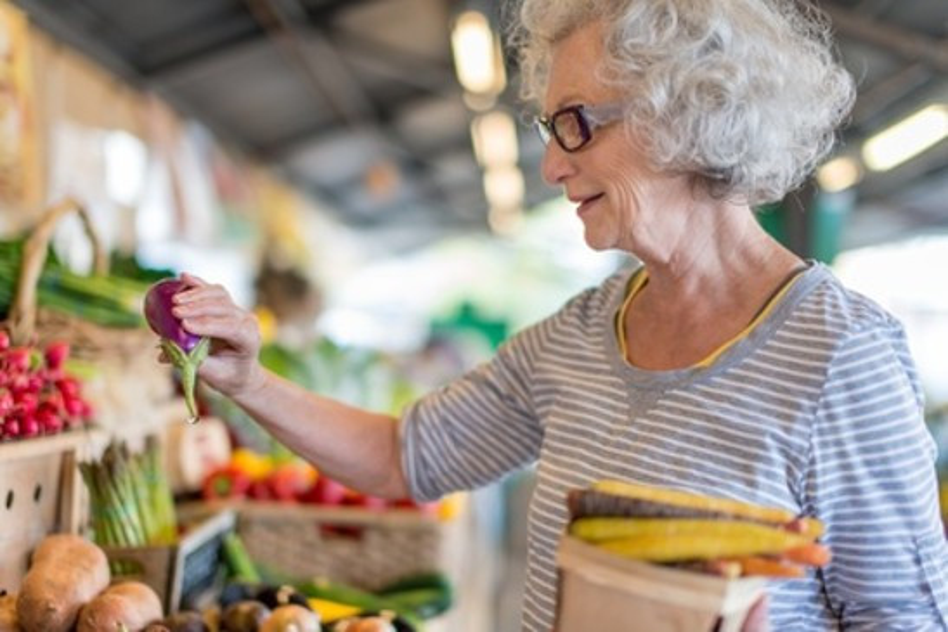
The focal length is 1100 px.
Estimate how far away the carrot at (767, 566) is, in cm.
110.0
